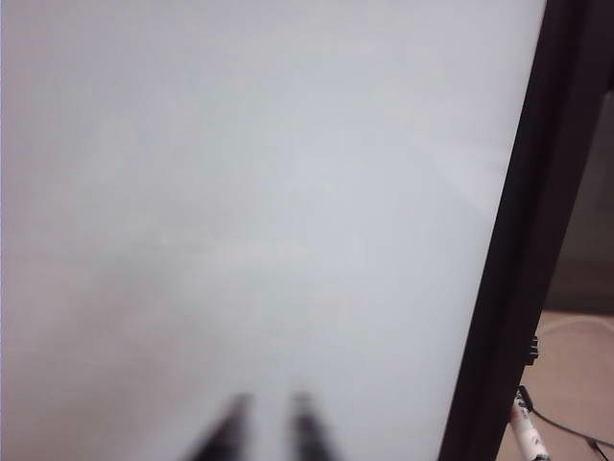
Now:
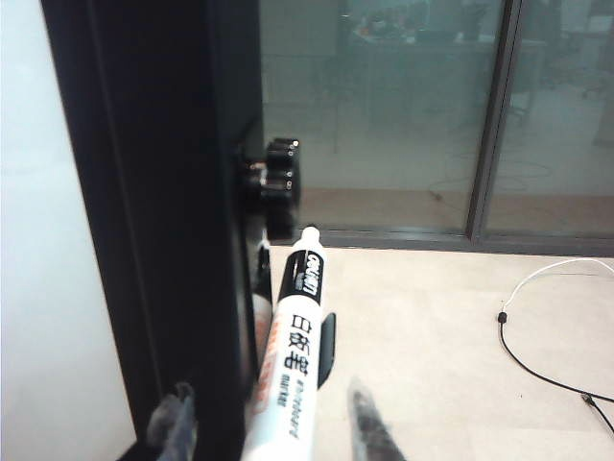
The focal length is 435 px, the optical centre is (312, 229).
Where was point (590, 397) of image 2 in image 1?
[595, 442]
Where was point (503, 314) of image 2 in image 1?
hidden
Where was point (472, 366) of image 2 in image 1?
hidden
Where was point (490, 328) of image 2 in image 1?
hidden
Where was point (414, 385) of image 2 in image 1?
hidden
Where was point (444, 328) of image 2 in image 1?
hidden
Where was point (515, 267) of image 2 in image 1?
hidden
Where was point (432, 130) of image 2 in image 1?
hidden
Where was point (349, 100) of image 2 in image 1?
hidden
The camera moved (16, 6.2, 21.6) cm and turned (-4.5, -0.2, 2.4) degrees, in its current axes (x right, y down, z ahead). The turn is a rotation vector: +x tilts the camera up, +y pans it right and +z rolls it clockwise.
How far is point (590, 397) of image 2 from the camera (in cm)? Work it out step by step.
In image 1: (595, 442)
Lens distortion: small
Corrected for the turn = (595, 442) rotated by (4.5, 0.2, -2.4) degrees = (595, 390)
Disparity in y = 390 - 397 = -7 px, too small to triangulate
Depth by eye ~ 122.9 cm
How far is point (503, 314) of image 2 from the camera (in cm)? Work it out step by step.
In image 1: hidden, so can't triangulate
Depth by eye ~ 153.6 cm
